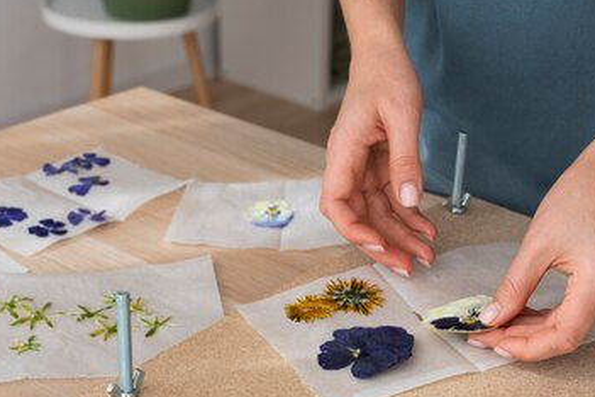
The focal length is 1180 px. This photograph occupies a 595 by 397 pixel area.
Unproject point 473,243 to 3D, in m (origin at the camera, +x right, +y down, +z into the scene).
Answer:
(0.17, 0.04, 1.11)

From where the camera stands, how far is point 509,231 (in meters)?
1.13

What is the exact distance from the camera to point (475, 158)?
4.15 feet

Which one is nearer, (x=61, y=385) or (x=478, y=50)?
(x=61, y=385)

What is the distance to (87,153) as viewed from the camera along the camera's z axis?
1.37 metres

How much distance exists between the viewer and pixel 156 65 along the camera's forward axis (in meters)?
3.77

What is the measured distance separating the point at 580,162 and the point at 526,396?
196 mm

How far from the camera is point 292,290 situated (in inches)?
40.3

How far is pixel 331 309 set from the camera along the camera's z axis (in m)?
0.99

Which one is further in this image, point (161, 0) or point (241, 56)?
point (241, 56)

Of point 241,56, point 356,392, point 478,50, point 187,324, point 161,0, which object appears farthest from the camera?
point 241,56

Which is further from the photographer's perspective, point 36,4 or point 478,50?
point 36,4

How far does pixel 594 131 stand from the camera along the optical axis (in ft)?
3.97

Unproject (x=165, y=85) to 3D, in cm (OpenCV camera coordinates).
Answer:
(-42, -36, 380)

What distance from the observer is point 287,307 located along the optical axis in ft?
3.26

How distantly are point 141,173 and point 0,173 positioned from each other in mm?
157

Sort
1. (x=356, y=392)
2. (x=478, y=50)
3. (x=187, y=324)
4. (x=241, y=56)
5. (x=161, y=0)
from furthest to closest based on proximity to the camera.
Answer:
(x=241, y=56) > (x=161, y=0) > (x=478, y=50) > (x=187, y=324) > (x=356, y=392)

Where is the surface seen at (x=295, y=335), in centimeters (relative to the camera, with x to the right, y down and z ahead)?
(0, 11, 95)

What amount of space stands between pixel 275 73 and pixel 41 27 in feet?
2.52

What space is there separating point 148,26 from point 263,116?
2.59 ft

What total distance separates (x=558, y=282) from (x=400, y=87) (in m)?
0.22

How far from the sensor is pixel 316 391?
87 cm

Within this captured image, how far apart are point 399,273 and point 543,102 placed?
0.94ft
